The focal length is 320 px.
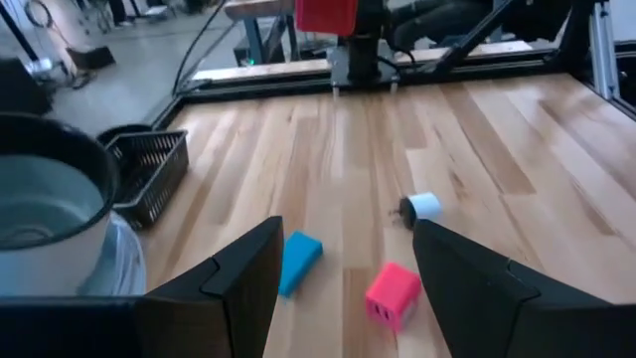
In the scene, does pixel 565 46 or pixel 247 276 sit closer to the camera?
pixel 247 276

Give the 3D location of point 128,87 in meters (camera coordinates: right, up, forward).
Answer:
(-1.881, 0.930, 3.139)

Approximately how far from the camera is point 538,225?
33.6 centimetres

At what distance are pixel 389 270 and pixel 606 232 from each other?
0.764 feet

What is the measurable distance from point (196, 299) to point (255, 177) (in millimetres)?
406

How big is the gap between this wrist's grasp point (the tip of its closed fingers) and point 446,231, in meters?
0.032

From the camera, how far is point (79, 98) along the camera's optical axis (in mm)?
3064

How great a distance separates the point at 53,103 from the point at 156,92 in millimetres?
1056

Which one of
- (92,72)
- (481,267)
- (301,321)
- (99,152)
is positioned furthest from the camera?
(92,72)

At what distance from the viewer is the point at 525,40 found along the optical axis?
0.666 m

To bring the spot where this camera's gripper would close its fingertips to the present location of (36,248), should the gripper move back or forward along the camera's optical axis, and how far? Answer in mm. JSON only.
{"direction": "forward", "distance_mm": 78}

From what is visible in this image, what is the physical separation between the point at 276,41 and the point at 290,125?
172.9 cm

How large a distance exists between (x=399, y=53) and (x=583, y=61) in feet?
1.058

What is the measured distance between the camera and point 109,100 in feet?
9.625

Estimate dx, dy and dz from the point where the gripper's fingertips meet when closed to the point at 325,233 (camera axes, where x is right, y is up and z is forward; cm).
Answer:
(-0.4, -3.9, 25.4)

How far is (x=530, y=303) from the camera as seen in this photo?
5.7cm

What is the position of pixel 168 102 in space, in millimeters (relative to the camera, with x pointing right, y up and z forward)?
(-309, 160, 653)

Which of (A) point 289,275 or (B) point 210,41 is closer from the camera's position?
(A) point 289,275

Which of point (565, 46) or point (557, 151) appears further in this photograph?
point (565, 46)

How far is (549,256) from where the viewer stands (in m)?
0.307

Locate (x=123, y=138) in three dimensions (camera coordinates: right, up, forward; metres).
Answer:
(-0.297, 0.065, 0.484)

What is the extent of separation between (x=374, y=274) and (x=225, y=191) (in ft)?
0.772

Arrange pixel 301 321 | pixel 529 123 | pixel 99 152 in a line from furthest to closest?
1. pixel 529 123
2. pixel 301 321
3. pixel 99 152

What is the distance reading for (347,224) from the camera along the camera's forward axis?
14.58 inches

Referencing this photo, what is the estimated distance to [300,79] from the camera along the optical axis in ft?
2.237

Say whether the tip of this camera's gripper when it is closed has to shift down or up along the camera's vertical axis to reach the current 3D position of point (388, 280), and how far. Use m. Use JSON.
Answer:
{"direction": "down", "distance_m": 0.065}

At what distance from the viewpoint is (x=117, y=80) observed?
10.887ft
